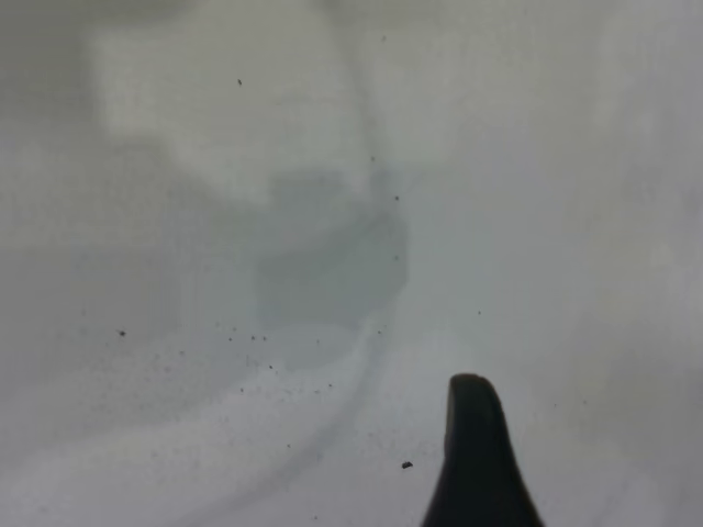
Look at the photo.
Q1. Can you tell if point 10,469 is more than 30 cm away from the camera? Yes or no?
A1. no

